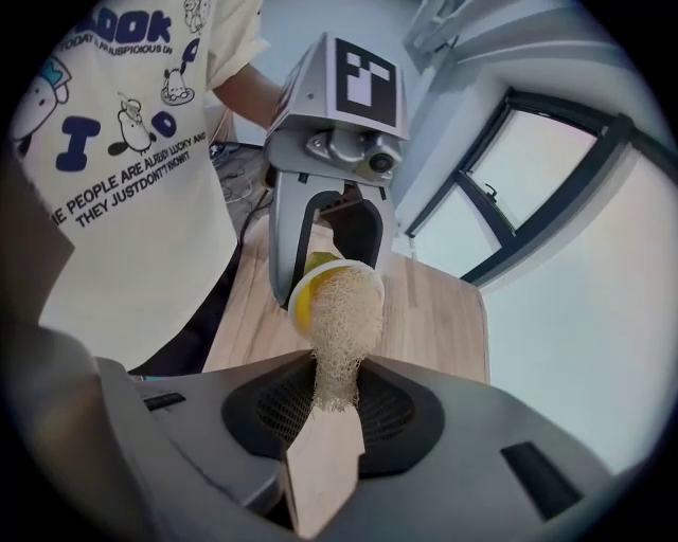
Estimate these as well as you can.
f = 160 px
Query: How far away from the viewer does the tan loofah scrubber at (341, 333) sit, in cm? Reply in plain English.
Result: It's 9.2 centimetres away.
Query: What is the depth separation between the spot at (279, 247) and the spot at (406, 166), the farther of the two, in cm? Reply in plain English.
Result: Looks like 126.9 centimetres.
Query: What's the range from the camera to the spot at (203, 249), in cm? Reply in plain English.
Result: The camera is 18.8 centimetres from the spot at (203, 249).
